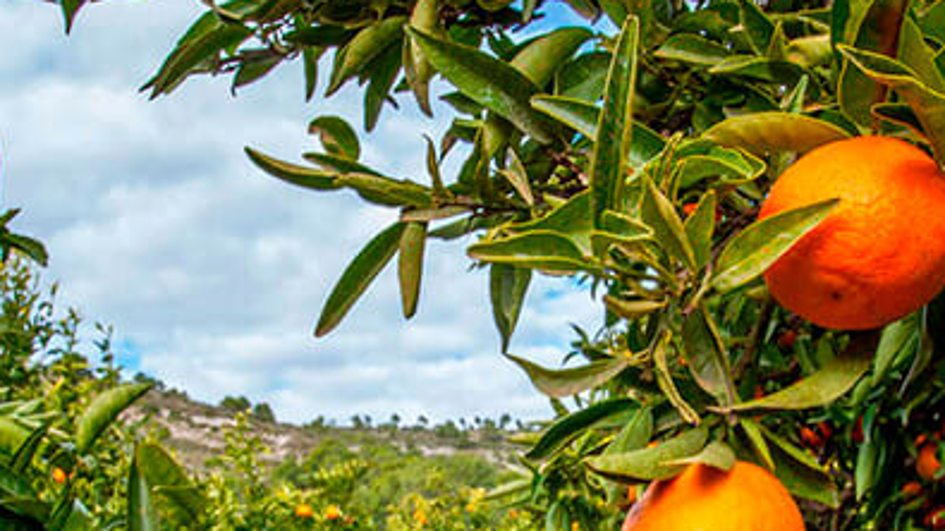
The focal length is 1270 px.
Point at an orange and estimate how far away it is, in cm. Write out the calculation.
Location: (864, 235)
Edge pixels: (812, 319), (917, 149)
Apparent size = √((917 - 812)² + (319 - 149)²) = 200 px
True size ≈ 6.0 cm
Depth = focal length · true size / apparent size = 1270 · 6.0 / 200 = 38.1 cm
